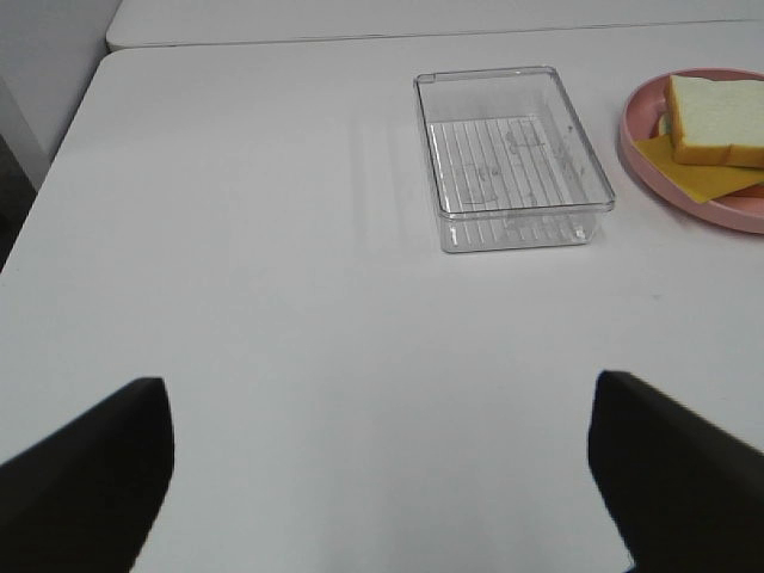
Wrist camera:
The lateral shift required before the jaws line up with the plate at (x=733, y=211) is 28.1 centimetres to the right.
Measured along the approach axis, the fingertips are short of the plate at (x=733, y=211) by 34.1 centimetres.
